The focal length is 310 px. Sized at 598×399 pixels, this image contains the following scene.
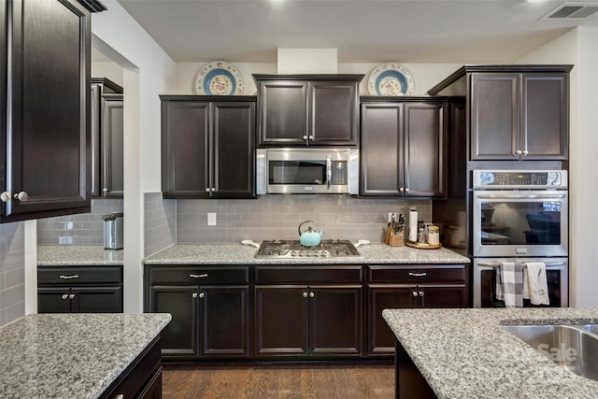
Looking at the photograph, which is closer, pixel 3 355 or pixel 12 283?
pixel 3 355

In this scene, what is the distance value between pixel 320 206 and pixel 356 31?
1.67m

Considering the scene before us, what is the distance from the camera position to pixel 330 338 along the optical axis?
264 centimetres

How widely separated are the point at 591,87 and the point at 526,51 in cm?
77

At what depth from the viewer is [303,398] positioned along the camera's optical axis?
228 cm

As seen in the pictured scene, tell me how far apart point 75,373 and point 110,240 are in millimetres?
2173

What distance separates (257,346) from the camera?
2.62 metres

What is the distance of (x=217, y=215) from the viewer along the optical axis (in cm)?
331

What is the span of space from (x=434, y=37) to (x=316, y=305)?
2553 mm

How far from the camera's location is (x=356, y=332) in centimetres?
263

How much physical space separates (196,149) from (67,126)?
5.55ft

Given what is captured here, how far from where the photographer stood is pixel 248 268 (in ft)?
8.63

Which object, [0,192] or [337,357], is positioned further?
[337,357]

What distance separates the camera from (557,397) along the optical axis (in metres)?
0.84

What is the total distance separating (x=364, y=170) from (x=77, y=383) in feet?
8.30

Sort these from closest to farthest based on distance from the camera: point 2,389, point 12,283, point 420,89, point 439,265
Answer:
point 2,389 < point 12,283 < point 439,265 < point 420,89

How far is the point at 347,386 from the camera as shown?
243 cm

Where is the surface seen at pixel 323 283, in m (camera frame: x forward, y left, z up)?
(2.63, -0.21, -0.71)

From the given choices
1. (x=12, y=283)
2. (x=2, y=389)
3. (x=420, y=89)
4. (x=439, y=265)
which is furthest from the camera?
(x=420, y=89)

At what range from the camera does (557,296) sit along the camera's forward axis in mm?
2605

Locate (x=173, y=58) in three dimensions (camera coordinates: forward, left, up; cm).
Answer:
(321, 128, 144)

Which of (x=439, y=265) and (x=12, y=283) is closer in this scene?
(x=12, y=283)

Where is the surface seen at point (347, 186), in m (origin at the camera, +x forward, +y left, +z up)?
(2.87, -0.44, 0.12)
